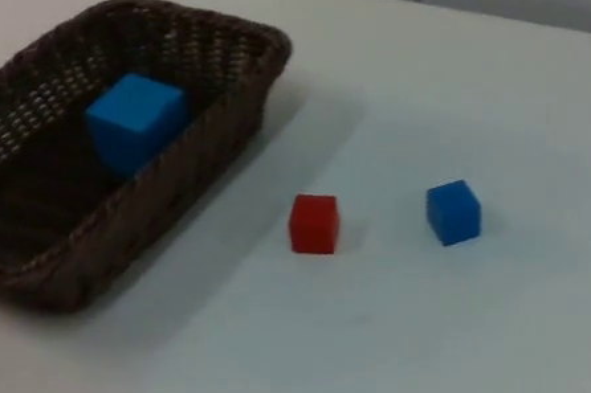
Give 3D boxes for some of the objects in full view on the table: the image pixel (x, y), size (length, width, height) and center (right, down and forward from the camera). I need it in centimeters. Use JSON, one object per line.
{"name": "red cube", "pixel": [314, 221], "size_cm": [3.1, 3.0, 2.8], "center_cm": [1.5, 2.1, 55.8]}

